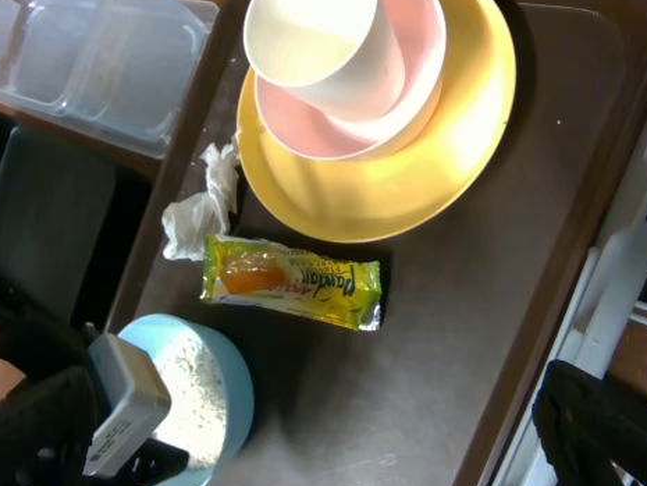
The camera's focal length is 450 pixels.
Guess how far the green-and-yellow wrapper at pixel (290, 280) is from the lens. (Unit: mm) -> roughly 304 millimeters
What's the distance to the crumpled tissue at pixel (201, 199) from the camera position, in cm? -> roughly 32.7 centimeters
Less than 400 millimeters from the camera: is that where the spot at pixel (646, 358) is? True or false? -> true
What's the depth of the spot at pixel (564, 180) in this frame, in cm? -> roughly 24.4 centimeters
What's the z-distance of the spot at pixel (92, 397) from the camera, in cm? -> roughly 9.6 centimeters
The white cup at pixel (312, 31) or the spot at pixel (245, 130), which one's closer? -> the white cup at pixel (312, 31)
